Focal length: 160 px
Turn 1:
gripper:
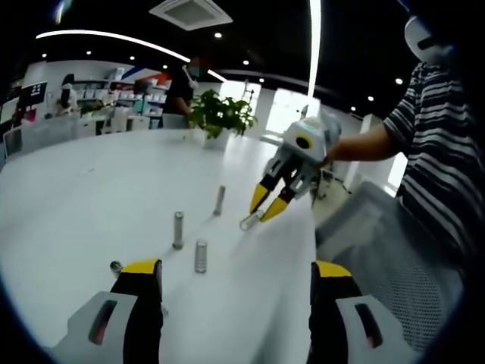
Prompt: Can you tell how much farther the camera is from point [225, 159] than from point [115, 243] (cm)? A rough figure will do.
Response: ~56 cm

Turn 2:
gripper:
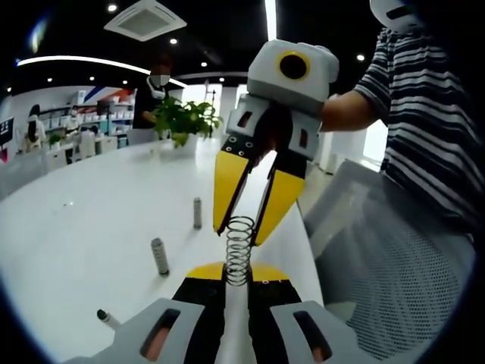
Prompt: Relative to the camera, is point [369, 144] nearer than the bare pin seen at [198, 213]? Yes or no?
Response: no

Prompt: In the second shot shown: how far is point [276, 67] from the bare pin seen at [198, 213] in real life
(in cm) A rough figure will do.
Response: ~24 cm

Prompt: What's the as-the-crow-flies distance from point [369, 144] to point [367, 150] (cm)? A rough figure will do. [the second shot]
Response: ~17 cm

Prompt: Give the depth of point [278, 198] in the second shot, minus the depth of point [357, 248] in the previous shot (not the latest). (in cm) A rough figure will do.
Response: -14 cm

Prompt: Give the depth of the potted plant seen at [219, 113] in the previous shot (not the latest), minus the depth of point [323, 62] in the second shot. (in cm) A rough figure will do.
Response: 69 cm

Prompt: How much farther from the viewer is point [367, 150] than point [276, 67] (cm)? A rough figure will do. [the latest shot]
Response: ~279 cm

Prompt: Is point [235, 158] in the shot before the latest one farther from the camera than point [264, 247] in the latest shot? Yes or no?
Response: yes

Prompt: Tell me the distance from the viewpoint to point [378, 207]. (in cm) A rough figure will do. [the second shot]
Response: ~20 cm

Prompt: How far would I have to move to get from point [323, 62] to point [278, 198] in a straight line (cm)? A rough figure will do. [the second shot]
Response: ~12 cm

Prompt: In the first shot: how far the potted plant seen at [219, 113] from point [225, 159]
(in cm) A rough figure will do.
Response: ~27 cm

